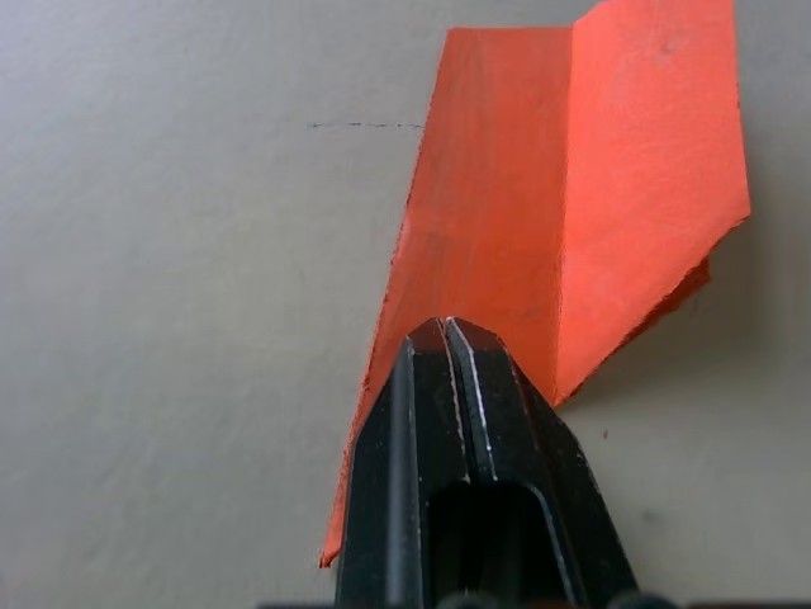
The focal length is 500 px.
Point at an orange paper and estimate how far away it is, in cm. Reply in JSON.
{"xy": [578, 187], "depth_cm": 11.6}
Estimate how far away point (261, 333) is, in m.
0.101
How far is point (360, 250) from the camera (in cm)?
11.2
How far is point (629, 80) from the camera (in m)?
0.116
